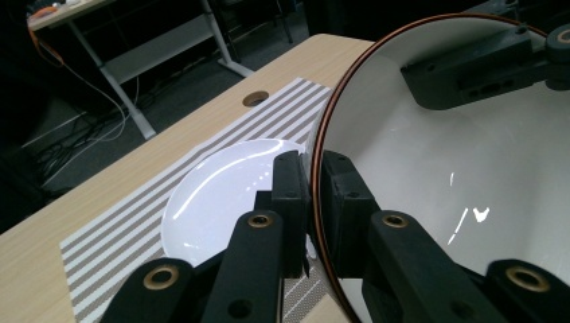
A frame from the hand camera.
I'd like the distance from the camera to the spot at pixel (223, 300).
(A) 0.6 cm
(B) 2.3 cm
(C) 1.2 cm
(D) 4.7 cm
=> D
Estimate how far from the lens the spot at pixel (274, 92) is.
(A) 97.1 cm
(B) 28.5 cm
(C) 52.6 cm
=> C
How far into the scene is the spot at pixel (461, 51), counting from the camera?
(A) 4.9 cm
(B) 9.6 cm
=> B
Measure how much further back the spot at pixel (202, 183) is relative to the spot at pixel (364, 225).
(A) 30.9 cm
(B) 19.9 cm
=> A
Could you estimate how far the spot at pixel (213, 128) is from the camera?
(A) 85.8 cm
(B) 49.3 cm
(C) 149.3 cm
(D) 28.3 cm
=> B
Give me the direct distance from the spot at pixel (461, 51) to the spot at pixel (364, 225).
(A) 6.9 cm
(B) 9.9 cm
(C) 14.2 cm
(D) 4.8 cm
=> A
